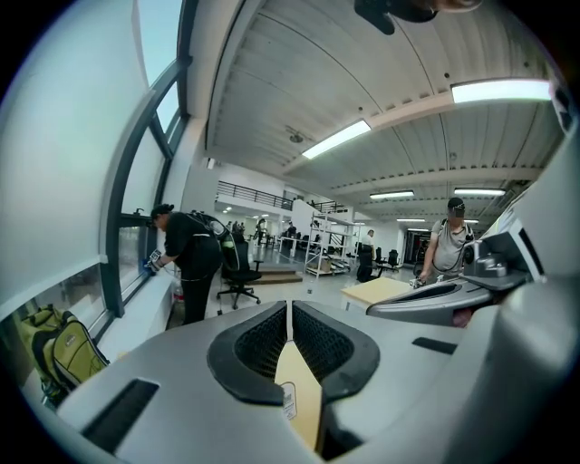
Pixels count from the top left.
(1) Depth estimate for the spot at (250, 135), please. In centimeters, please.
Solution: 215.6 cm
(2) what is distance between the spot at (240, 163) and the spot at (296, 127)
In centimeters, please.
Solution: 157.0 cm
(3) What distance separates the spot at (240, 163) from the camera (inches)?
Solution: 111.4 in
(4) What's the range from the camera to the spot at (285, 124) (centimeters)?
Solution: 182.7 cm
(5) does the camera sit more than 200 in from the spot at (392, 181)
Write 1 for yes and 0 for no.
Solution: 0
